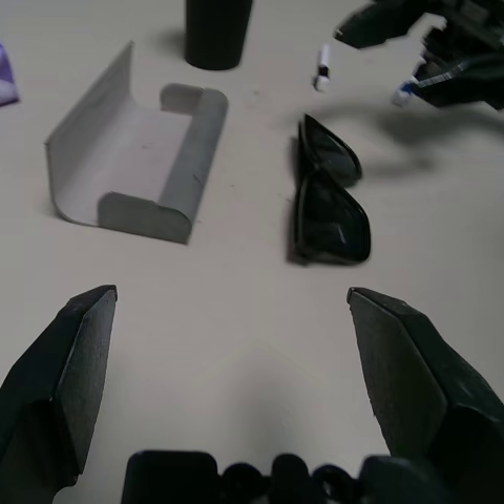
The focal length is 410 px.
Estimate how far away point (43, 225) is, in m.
0.246
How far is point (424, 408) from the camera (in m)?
0.079
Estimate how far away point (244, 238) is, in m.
0.250
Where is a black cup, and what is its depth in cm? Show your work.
Position in the image: (216, 23)
Endpoints: (186, 34), (245, 35)
Size in the image = √((245 - 186)² + (35 - 34)²) = 59 px
Physical size ≈ 5.7 cm
Distance = focal length · physical size / size in the image = 410 · 5.7 / 59 = 39.6 cm
